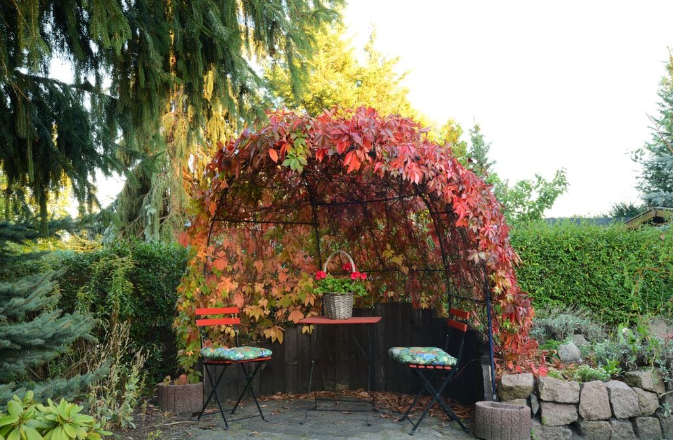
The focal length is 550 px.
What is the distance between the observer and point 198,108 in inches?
155

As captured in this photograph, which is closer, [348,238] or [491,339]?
[491,339]

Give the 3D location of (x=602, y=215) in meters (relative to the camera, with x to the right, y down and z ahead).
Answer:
(7.71, -0.14, 15.99)

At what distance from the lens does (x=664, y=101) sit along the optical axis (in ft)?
43.6

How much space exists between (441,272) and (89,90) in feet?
11.3

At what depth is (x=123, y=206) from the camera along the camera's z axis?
1121cm

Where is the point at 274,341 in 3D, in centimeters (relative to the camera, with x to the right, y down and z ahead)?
(-62, 122, 552)

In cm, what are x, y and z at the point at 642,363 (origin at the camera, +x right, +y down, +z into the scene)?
(249, 117, 449)

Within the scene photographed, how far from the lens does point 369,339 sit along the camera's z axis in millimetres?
5137

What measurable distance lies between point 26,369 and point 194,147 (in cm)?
221

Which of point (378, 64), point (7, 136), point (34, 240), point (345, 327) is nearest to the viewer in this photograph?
point (7, 136)

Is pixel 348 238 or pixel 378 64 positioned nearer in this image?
pixel 348 238

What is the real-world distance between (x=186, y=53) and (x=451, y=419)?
3.44 m

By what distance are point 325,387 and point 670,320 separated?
142 inches

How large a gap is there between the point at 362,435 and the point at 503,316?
4.60 feet

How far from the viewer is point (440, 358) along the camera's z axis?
4.12 metres

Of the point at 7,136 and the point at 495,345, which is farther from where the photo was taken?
the point at 495,345

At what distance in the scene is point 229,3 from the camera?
11.5ft

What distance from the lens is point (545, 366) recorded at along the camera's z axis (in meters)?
4.49

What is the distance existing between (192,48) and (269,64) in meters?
0.91

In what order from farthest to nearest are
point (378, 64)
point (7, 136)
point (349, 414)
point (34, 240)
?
point (378, 64) → point (349, 414) → point (34, 240) → point (7, 136)

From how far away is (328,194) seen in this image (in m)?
5.71

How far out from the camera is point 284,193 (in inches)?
222
